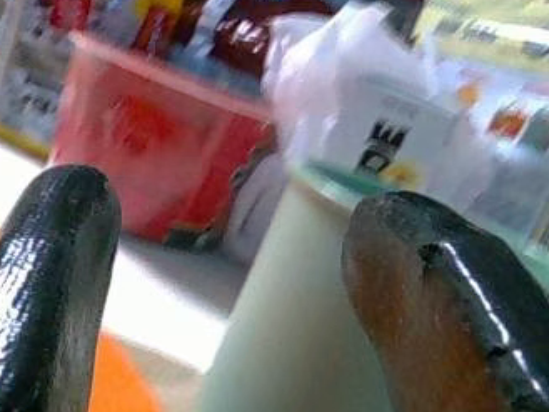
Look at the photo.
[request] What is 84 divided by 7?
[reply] 12
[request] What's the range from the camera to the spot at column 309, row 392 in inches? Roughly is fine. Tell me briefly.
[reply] Somewhere near 6 inches.
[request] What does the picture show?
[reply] A blurry, tilted close-up of two dark gripper fingers near a pale green container, with a red container full of items and plastic packaging behind.
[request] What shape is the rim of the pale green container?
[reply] Rounded
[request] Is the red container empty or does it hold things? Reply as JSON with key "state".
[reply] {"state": "holds things"}
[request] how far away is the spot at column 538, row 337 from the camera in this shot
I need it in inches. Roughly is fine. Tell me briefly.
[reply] Maybe 3 inches.
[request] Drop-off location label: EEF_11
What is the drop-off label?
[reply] EEF_11
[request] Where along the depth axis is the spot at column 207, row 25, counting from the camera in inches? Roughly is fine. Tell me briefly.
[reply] 17 inches from the camera.
